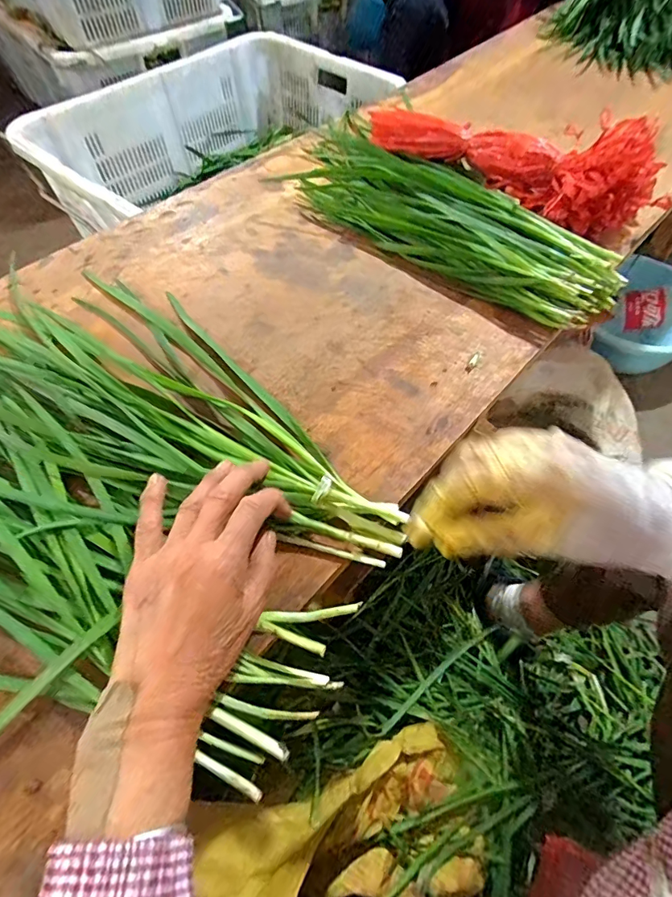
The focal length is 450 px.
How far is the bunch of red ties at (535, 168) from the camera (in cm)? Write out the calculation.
Endpoints: (369, 138), (655, 151)
Actual size ≈ 32.8 cm
Size in the image = √((655 − 369)² + (151 − 138)²) = 286 px
Distance from the camera = focal length × actual size ÷ size in the image = 450 × 32.8 ÷ 286 = 51.6 cm
